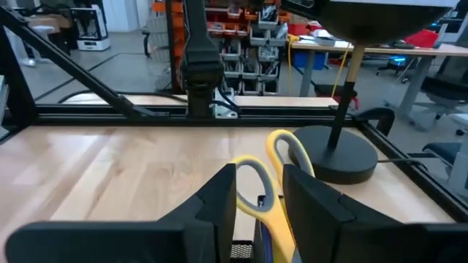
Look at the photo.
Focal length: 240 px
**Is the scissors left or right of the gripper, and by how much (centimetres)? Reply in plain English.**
Just about 1.5 centimetres right.

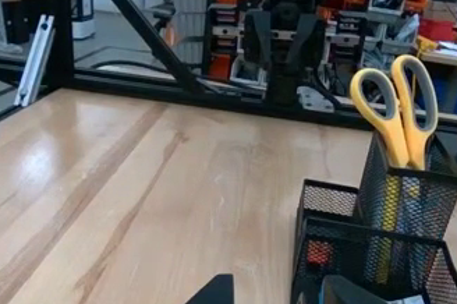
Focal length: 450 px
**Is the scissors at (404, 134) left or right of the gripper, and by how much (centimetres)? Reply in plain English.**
Just about 11.2 centimetres right.

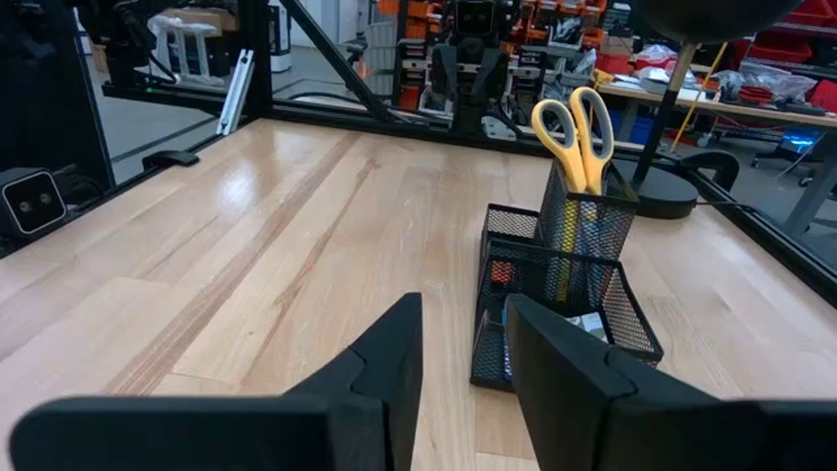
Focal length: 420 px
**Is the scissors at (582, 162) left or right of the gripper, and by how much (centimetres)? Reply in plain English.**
Just about 11.2 centimetres right.

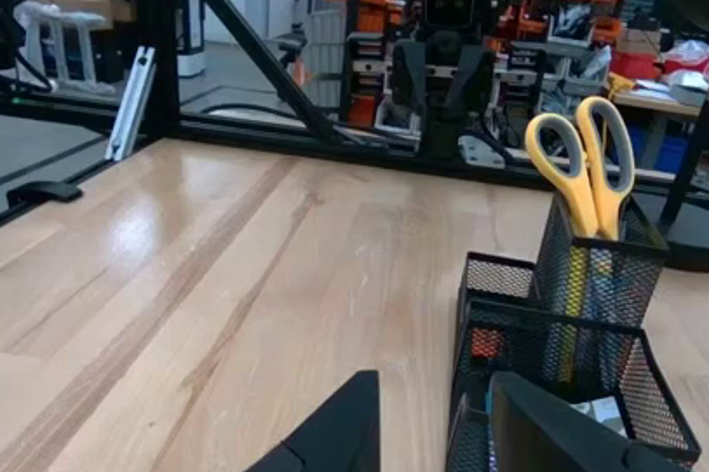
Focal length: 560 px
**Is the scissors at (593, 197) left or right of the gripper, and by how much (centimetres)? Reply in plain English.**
Just about 11.2 centimetres right.

